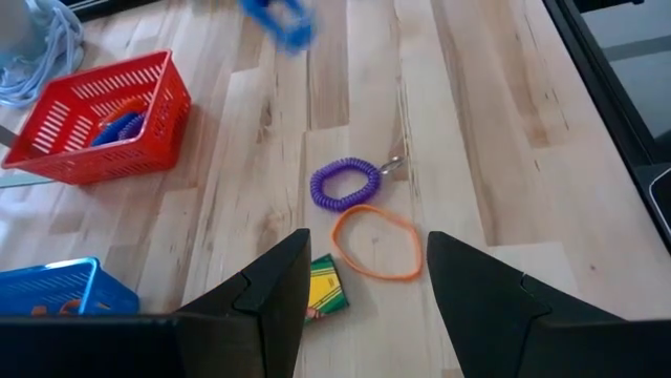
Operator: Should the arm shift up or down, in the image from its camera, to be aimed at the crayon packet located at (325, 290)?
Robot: Down.
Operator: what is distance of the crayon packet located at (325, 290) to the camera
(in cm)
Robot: 21.9 cm.
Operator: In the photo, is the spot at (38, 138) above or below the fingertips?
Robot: Above.
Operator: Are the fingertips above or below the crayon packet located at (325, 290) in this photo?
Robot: Above.
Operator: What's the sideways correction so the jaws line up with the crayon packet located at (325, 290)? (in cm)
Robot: 1.8 cm left.
